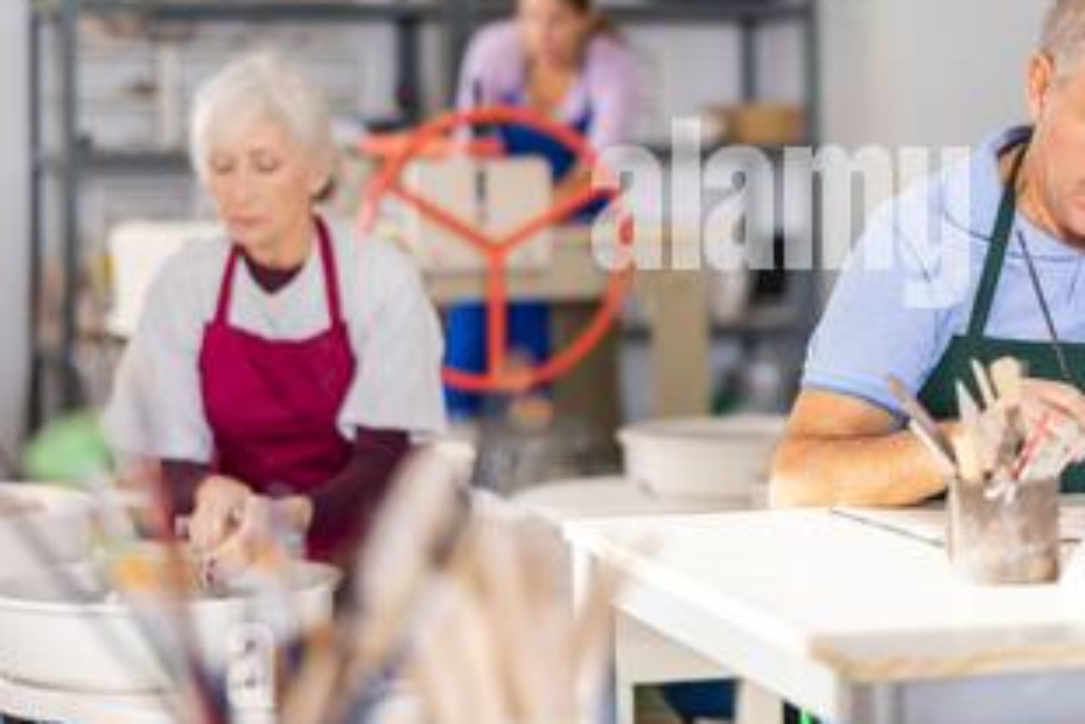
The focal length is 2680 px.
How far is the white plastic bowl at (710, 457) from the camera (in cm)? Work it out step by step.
Edge pixels: (618, 434), (780, 433)
Real span ≈ 27.5 cm
Span in the image = sqrt((780 - 618)^2 + (434 - 433)^2) = 162 px
Distance = focal length * real span / span in the image = 2680 * 27.5 / 162 = 454.9 cm
